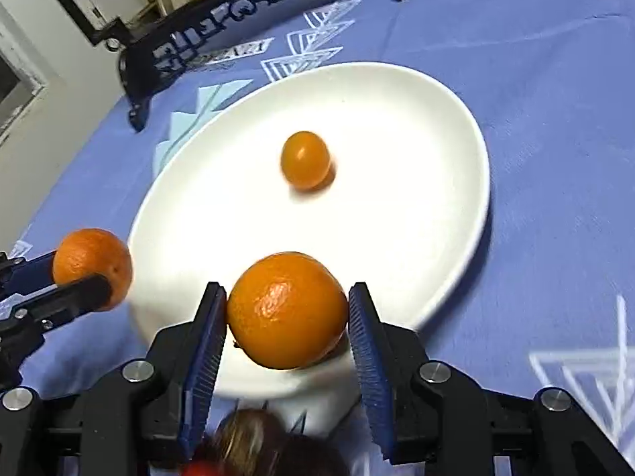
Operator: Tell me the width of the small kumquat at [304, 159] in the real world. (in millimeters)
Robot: 35 millimeters
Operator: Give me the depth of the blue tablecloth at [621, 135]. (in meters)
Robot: About 0.198 meters from the camera.
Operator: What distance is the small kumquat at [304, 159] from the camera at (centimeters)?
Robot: 26.9 centimeters, roughly.
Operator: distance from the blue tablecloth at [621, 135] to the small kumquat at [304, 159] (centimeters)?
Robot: Best guess: 21.4 centimeters.
